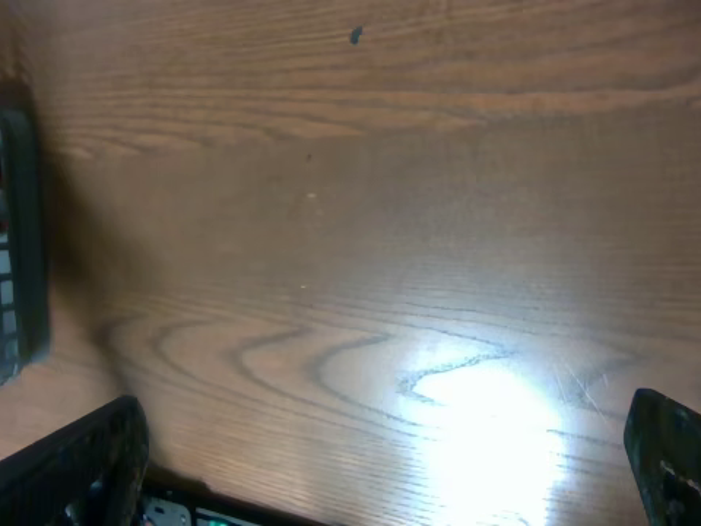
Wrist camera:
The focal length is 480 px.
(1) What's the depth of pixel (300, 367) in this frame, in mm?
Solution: 472 millimetres
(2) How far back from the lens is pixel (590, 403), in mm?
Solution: 356 millimetres
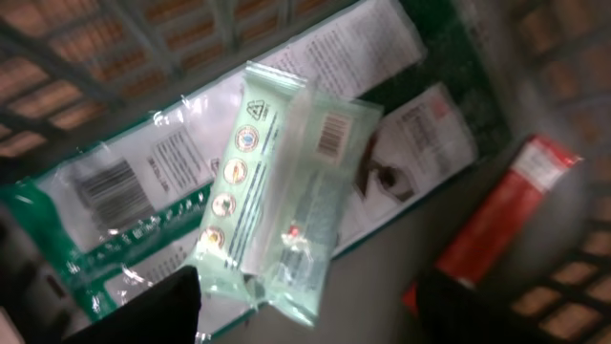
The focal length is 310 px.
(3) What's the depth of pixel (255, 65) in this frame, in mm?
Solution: 187 millimetres
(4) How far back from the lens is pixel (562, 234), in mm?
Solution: 219 millimetres
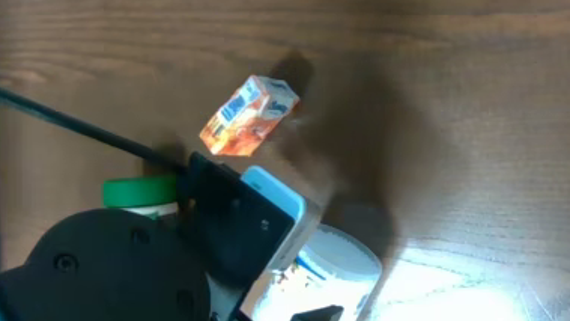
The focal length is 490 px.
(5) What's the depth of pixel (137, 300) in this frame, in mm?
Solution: 169 millimetres
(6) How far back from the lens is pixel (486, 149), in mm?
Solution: 358 millimetres
